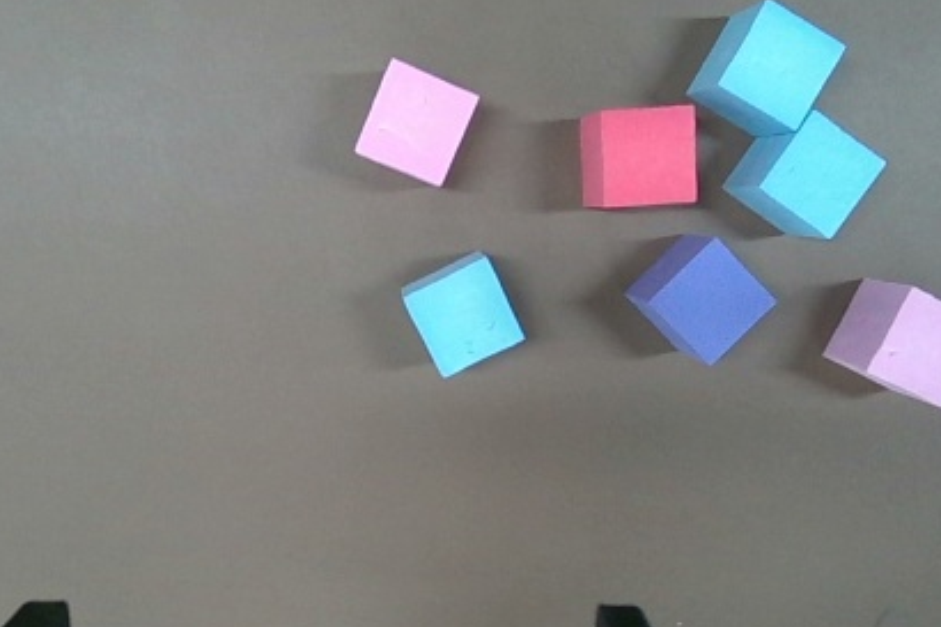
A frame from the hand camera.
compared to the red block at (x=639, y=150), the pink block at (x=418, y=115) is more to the left in this shot.
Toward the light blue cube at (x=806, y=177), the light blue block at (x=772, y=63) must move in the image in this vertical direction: down.
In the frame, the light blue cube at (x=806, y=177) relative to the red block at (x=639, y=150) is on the right.
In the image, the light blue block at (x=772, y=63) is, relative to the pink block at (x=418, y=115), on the right.
